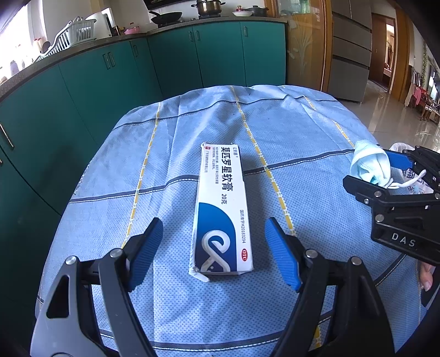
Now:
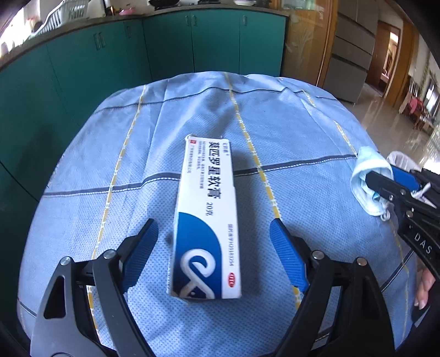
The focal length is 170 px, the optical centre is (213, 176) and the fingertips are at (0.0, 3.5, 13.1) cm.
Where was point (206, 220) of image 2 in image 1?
[221, 207]
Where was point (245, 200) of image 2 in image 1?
[254, 193]
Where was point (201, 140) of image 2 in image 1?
[214, 146]
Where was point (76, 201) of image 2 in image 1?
[104, 204]
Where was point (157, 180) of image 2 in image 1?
[179, 181]
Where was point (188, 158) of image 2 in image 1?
[204, 161]
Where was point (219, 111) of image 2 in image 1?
[228, 121]
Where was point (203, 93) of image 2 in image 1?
[213, 107]
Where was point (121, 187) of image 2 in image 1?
[147, 190]
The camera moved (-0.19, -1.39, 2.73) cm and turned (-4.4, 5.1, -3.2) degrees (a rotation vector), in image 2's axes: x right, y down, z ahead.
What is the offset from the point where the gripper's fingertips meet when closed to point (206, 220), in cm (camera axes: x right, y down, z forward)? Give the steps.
Same point in image 1: (221, 207)
Lens distortion: small
With the camera's turn undone = (221, 207) rotated by (4.4, -5.1, 3.2) degrees = (204, 194)
Disparity in y = 194 - 220 = -26 px
Pixels from centre = 194 - 176 = 18 px
Depth = (focal length · move down - pixels from centre · move ahead) / disparity = (170 · (-1.39) - 18 · 2.73) / (-26) = (-236.3 - 49.14) / (-26) = -285.44 / (-26) = 11.0 cm
Right of the camera = (x - centre x) · depth / focal length = (206 - 213) · 11.0 / 170 = -0.5 cm
Down from the camera = (y - centre y) · depth / focal length = (220 - 176) · 11.0 / 170 = 2.8 cm
Offset = (right, down, depth) - fingertips = (-0.5, 2.8, 11.0) - (0.0, 3.5, 13.1) = (-0.5, -0.7, -2.1) cm
Is that point where the fingertips would close? maybe
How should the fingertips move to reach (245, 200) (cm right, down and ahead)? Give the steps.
Same point in image 1: (254, 193)
Lens distortion: small
With the camera's turn undone = (254, 193) rotated by (4.4, -5.1, 3.2) degrees = (237, 182)
Disparity in y = 182 - 200 = -18 px
Pixels from centre = 182 - 176 = 6 px
Depth = (focal length · move down - pixels from centre · move ahead) / disparity = (170 · (-1.39) - 6 · 2.73) / (-18) = (-236.3 - 16.38) / (-18) = -252.68 / (-18) = 14.0 cm
Right of the camera = (x - centre x) · depth / focal length = (245 - 213) · 14.0 / 170 = 2.6 cm
Down from the camera = (y - centre y) · depth / focal length = (200 - 176) · 14.0 / 170 = 2.0 cm
Offset = (right, down, depth) - fingertips = (2.6, 2.0, 14.0) - (0.0, 3.5, 13.1) = (2.6, -1.5, 0.9) cm
Is that point where the fingertips would close? maybe
